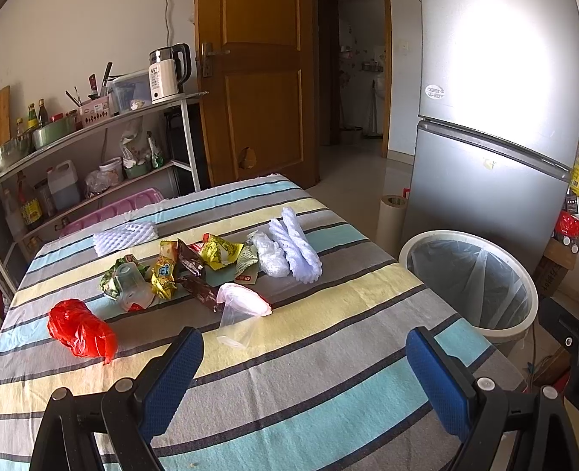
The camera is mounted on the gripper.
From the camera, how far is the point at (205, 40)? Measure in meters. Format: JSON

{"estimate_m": 0.92}

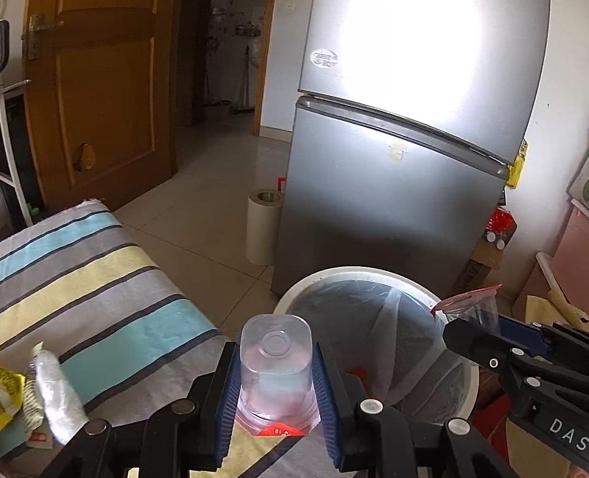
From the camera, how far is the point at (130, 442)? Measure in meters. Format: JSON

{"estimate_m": 0.06}

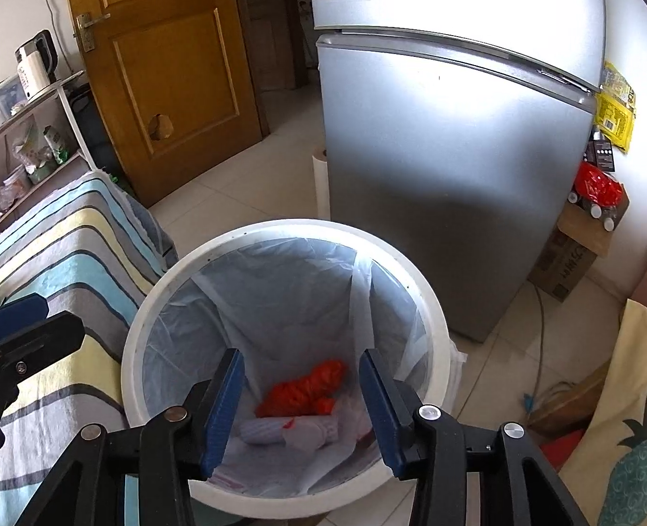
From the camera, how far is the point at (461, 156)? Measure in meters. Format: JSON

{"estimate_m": 0.41}

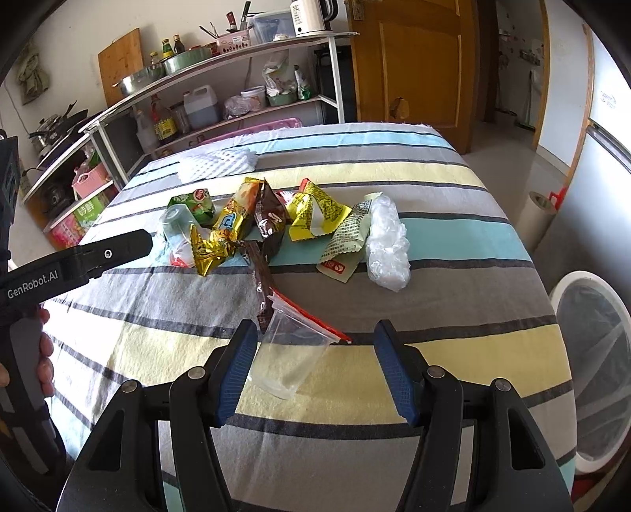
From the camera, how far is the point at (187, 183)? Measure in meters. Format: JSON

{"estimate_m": 0.29}

